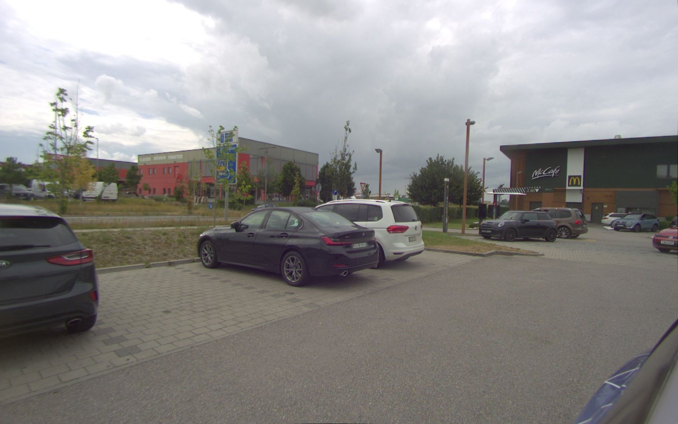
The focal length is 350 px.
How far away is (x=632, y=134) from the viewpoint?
125ft

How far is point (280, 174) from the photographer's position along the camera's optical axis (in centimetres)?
6078

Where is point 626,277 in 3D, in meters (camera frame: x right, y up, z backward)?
(6.40, -1.46, -7.69)

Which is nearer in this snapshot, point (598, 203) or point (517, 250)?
point (517, 250)

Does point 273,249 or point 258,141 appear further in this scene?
point 258,141

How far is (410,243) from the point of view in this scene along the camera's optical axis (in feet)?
27.8

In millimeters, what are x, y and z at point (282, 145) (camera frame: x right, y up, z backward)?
(-10394, 12010, -70115)

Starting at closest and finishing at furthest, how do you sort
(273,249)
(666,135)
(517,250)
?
(273,249), (517,250), (666,135)

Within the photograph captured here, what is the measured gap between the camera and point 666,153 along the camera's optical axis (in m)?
37.7

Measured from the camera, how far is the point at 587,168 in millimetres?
41640

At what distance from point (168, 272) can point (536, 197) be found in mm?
47160

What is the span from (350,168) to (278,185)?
129 ft

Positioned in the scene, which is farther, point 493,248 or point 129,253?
point 129,253

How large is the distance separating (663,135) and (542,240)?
33.0 metres

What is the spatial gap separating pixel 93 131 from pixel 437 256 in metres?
11.0

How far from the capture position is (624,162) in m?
39.7

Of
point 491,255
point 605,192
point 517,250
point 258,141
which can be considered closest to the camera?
point 491,255

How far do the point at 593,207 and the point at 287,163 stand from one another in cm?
4378

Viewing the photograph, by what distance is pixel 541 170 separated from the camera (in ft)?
144

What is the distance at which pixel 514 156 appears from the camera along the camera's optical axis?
45.8 metres

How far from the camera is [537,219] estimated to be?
16.9 meters

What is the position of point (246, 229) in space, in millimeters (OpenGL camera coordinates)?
(-1914, -447, -7606)

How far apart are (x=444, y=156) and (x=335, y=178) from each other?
19042mm
